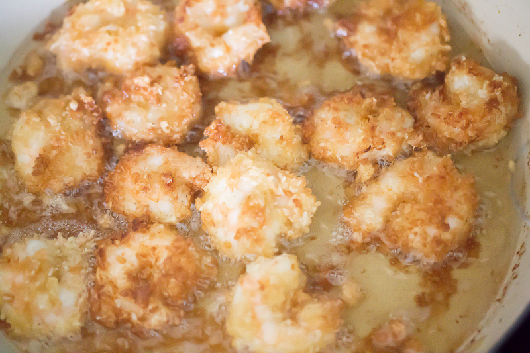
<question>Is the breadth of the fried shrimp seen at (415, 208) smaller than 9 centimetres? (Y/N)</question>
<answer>Y</answer>
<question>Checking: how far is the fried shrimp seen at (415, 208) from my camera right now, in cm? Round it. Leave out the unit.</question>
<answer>19</answer>
